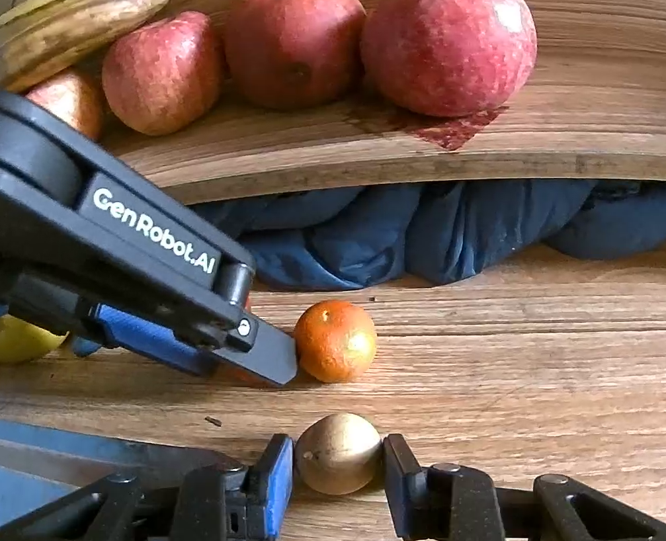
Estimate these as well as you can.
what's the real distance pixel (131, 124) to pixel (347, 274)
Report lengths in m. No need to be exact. 0.13 m
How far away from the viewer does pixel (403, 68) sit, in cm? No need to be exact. 17 cm
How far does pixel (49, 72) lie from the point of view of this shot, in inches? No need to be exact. 8 in
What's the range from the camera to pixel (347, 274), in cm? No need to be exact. 22 cm
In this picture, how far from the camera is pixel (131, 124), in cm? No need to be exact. 22 cm
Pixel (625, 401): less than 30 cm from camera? yes
